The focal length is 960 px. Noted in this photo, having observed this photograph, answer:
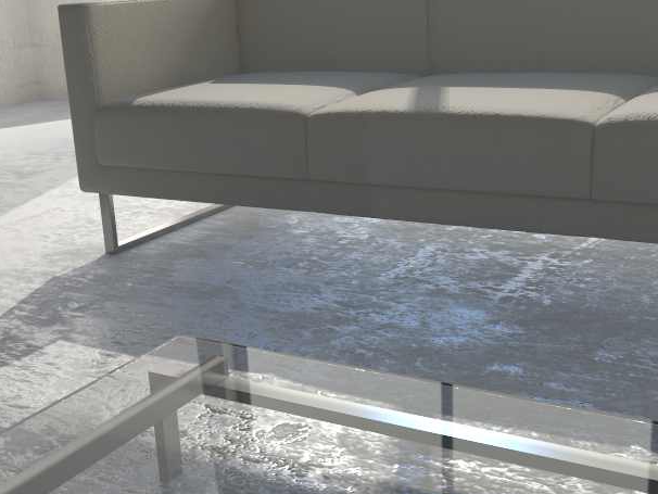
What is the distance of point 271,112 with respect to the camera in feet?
6.48

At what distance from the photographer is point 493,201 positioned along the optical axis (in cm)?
179

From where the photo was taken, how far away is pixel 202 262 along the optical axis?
87.7 inches

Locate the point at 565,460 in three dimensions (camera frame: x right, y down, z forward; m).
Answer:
(0.22, 0.20, 0.89)

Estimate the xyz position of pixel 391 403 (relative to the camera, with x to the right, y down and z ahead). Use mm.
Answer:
(66, 166, 1024)

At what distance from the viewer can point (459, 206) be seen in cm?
183

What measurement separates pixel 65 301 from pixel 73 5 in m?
0.69

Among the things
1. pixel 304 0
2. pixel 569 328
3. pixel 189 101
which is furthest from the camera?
pixel 304 0

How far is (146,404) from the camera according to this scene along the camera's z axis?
1.04 meters

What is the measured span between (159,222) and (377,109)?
37.4 inches

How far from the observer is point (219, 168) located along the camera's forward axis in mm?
2064

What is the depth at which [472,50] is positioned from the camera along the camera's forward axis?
7.74 ft

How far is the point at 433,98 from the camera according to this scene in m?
1.91

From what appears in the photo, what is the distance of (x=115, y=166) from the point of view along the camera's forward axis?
2240mm

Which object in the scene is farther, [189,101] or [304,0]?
[304,0]

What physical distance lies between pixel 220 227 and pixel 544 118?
107 centimetres

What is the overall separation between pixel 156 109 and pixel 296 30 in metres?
0.61

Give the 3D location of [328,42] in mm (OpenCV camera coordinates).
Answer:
(-3, -533, 2539)

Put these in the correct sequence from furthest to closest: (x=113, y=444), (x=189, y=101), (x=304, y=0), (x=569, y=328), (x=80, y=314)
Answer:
(x=304, y=0) > (x=189, y=101) > (x=80, y=314) > (x=569, y=328) > (x=113, y=444)

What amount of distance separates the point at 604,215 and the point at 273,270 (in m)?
0.75

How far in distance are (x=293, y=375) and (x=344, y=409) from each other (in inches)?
4.4

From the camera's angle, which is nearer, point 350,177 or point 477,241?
point 350,177
